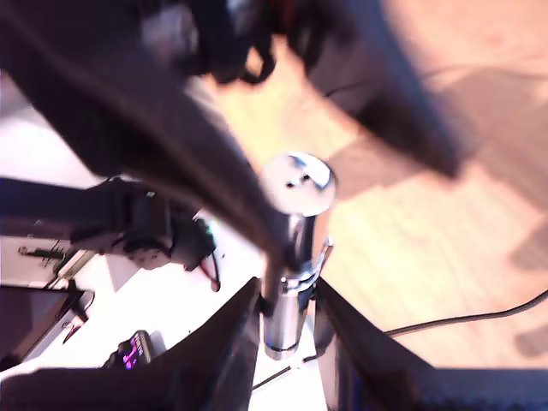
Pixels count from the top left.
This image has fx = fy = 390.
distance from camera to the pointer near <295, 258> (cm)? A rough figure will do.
10 centimeters.
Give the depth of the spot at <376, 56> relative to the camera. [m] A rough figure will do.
0.10 meters.
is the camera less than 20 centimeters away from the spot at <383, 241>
Nope.
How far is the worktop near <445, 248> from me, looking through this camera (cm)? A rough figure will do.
36 centimeters.
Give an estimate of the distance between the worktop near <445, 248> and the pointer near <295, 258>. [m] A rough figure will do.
0.30 meters.
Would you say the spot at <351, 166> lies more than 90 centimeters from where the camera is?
Nope.
